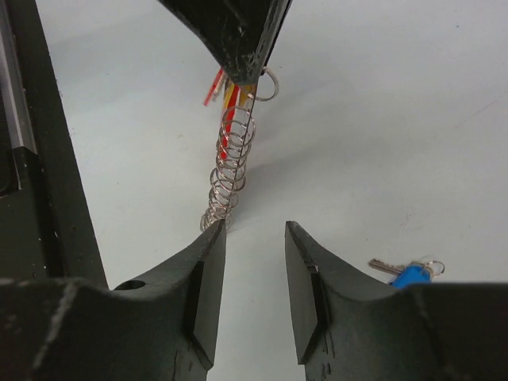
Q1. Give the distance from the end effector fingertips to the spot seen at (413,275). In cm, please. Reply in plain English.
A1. I'd put it at 16.7 cm.

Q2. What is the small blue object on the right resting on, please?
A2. A plain, pale surface.

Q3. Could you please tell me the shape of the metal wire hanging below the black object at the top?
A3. The wire is wound into a spiral coil.

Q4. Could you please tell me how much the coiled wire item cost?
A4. Can't tell from the photo.

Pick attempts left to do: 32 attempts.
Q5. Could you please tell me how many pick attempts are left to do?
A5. There are 32 attempts left to do.

